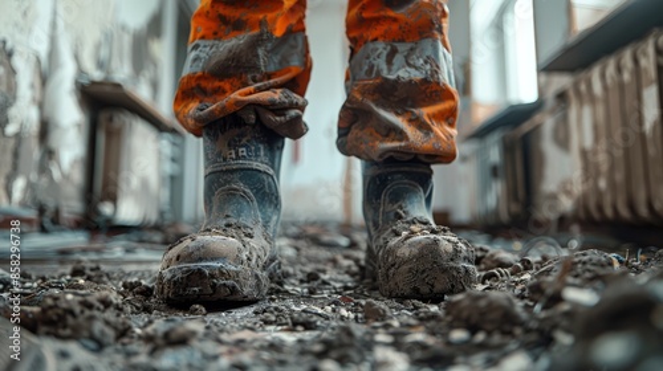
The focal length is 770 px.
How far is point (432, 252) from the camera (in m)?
0.792
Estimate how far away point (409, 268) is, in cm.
80.0
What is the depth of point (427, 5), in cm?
92.3
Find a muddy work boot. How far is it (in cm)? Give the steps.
Location: (230, 220)
Edge pixels: (207, 300), (257, 123)
Size in the image = √((257 - 207)² + (300 - 123)²) = 184 px
True size ≈ 21.0 cm
Distance from the camera = focal length · true size / size in the image = 770 · 21.0 / 184 = 87.9 cm
